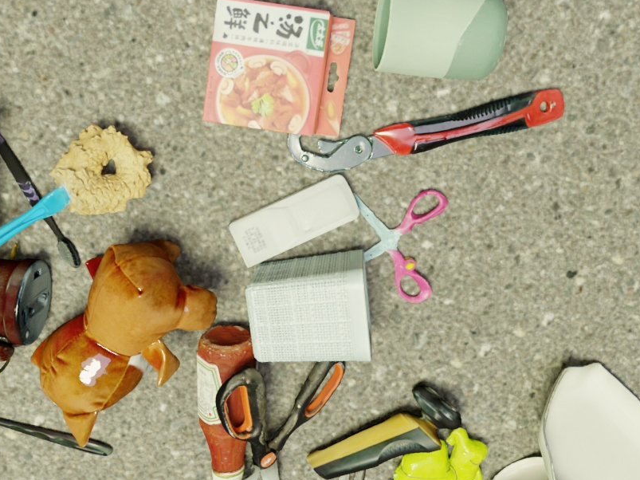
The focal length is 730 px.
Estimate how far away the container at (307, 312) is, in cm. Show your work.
Edges: (246, 305), (368, 305)
Real size ~ 11.7 cm
Apparent size = 368 - 246 = 122 px
Depth = focal length * real size / apparent size = 730 * 11.7 / 122 = 70.0 cm
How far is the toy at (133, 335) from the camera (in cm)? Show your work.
Edges: (58, 407), (212, 292)
Real size ~ 18.3 cm
Apparent size = sqrt((212 - 58)**2 + (407 - 292)**2) = 192 px
Depth = focal length * real size / apparent size = 730 * 18.3 / 192 = 69.6 cm
